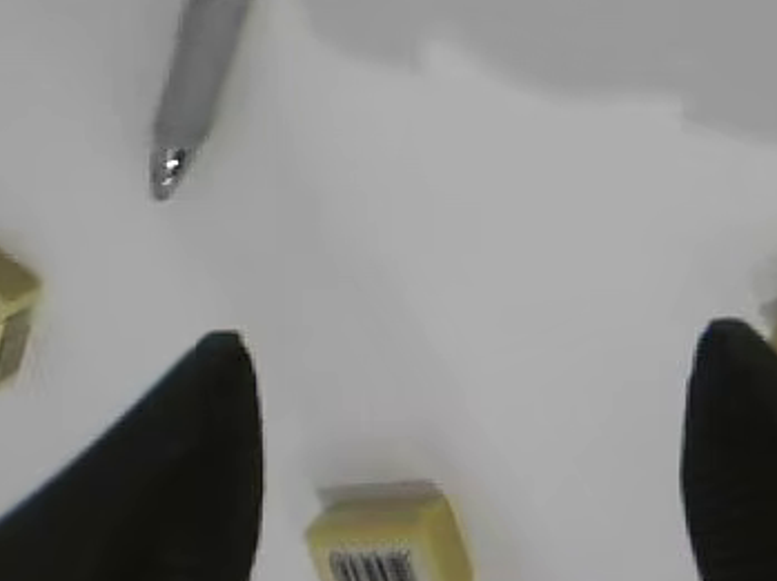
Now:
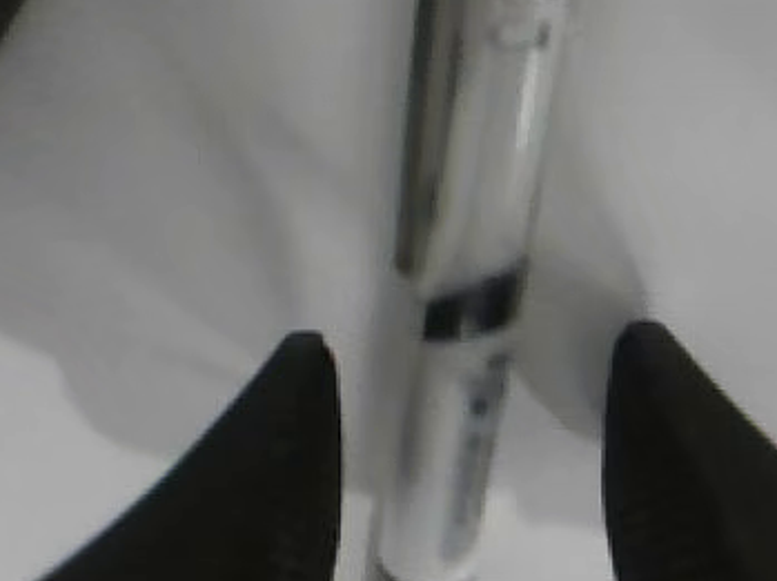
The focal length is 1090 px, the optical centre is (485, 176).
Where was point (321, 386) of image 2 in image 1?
on the gripper
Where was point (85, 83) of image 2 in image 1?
out of view
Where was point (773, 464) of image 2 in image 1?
on the gripper
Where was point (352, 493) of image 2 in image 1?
out of view
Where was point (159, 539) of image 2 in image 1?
on the gripper
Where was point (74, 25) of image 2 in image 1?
out of view
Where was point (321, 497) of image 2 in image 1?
on the gripper
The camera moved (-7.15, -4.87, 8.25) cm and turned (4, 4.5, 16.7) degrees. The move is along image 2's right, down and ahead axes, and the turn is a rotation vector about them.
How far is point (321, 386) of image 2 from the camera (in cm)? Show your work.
Match in image 1: it moves with the camera, so can't triangulate
Estimated depth ~ 10.5 cm
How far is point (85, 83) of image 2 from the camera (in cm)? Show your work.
Match in image 1: out of view, so can't triangulate
Estimated depth ~ 11.7 cm
